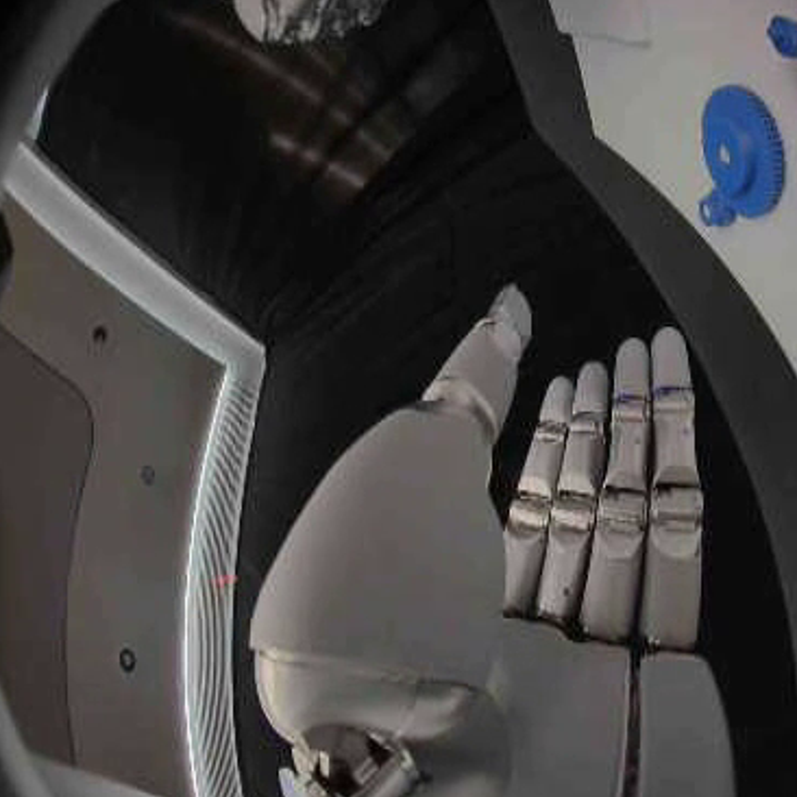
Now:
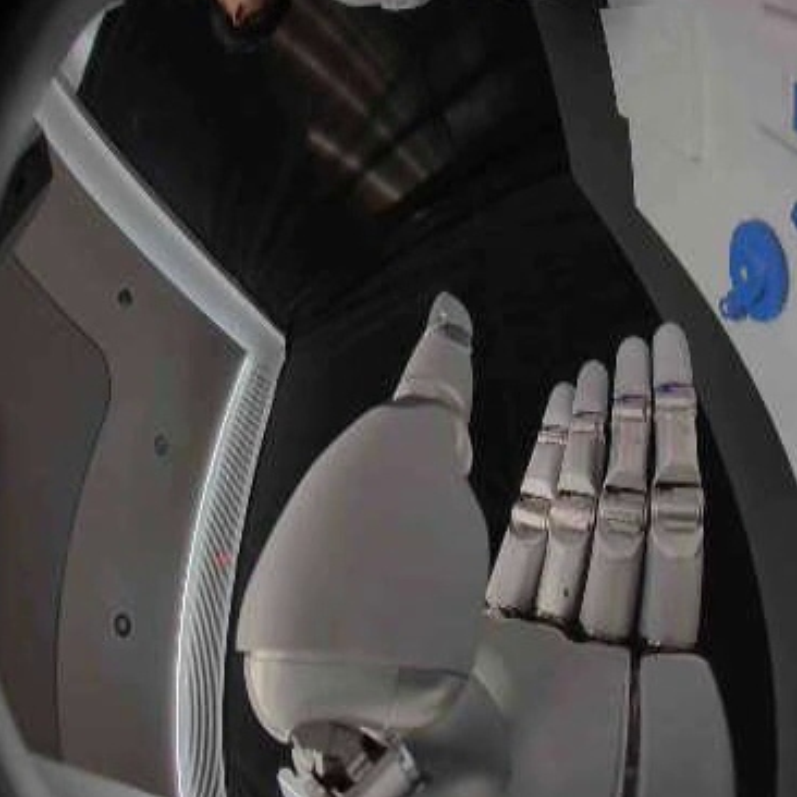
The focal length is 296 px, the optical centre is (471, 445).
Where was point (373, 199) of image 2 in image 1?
[338, 190]
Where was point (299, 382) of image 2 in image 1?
[280, 388]
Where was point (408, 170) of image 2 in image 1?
[372, 155]
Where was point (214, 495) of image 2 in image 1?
[206, 516]
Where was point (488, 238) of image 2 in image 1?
[457, 212]
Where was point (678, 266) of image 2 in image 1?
[648, 187]
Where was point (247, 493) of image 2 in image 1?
[238, 509]
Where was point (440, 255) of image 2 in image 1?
[410, 237]
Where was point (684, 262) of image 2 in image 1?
[654, 178]
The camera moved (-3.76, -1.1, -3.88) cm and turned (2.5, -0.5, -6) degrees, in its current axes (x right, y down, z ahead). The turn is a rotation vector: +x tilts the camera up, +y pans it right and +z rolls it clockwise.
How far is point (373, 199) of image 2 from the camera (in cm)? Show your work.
In image 1: (338, 190)
Lens distortion: too large to triangulate
Depth by eye ≈ 106.4 cm
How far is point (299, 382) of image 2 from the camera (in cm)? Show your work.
In image 1: (280, 388)
Lens distortion: too large to triangulate
Depth by eye ≈ 137.0 cm
